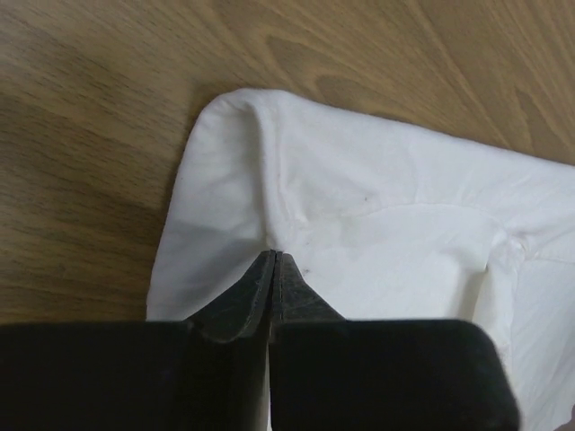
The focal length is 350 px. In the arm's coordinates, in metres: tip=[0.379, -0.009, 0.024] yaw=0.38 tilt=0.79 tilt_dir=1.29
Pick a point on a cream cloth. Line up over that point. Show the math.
Cream cloth: at (386, 225)
Spot straight below the gripper: (263, 250)
Offset right in the image ≈ 0.071 m
Offset up in the image ≈ 0.001 m
Image right, in the arm's axes = (cos(yaw), sin(yaw)) = (cos(0.38), sin(0.38)) = (0.929, 0.371)
Image up, in the arm's axes = (-sin(yaw), cos(yaw)) = (-0.371, 0.929)
Move = offset right × image right + offset up × image up = 0.071 × (0.929, 0.371) + 0.001 × (-0.371, 0.929) = (0.066, 0.027) m
New position = tip + move = (0.379, -0.009) + (0.066, 0.027) = (0.445, 0.018) m
Distance to move = √(0.066² + 0.027²) = 0.071 m
Lined up already (within 0.02 m)? 0.071 ≥ 0.02, so no
